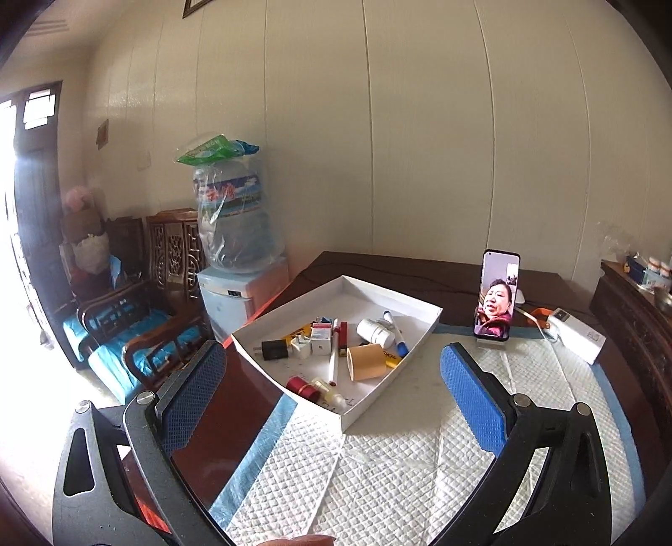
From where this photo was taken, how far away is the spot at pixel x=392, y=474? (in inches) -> 8.6 inches
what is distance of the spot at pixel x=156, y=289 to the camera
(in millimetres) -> 1206 millimetres
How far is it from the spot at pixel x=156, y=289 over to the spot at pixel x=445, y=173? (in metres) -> 1.478 metres
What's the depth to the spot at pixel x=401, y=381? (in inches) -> 13.8 inches
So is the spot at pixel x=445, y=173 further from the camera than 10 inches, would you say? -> yes
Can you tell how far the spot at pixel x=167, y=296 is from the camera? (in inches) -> 46.6 inches
